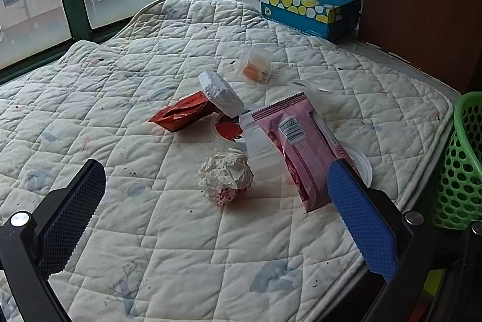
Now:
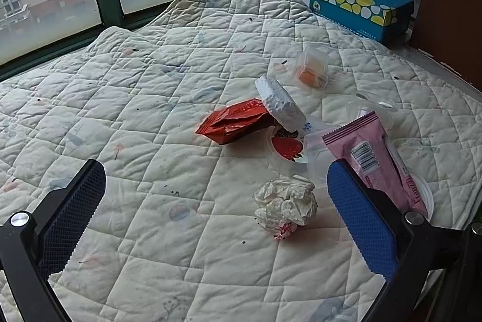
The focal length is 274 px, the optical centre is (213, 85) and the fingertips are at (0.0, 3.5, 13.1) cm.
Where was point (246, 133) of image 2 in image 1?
[193, 120]
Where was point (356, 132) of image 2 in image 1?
[284, 110]
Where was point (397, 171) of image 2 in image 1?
[325, 141]
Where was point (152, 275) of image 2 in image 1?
[112, 243]
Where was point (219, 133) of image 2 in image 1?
[169, 120]
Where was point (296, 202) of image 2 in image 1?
[229, 169]
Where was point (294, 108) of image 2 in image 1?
[231, 95]
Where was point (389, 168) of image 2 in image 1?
[317, 139]
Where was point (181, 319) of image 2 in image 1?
[138, 281]
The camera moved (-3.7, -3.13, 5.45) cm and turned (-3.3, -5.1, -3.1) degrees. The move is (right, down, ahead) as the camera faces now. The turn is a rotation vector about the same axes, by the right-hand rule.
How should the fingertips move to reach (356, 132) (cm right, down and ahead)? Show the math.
Match in image 1: (284, 110)
Lens distortion: too large to triangulate
Depth: about 24.6 cm
Right of the camera: about 14.3 cm
Down from the camera: about 4.8 cm
From the fingertips = (right, down, depth) - fingertips = (14.3, 4.8, 24.6) - (0.0, 3.5, 13.1) = (14.3, 1.3, 11.5) cm
Is that point where the fingertips would close? no
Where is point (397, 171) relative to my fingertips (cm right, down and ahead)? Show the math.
Match in image 1: (325, 141)
Lens distortion: too large to triangulate
Depth: about 21.5 cm
Right of the camera: about 18.0 cm
Down from the camera: about 8.4 cm
From the fingertips = (right, down, depth) - fingertips = (18.0, 8.4, 21.5) - (0.0, 3.5, 13.1) = (18.0, 4.9, 8.4) cm
Is that point where the fingertips would close? no
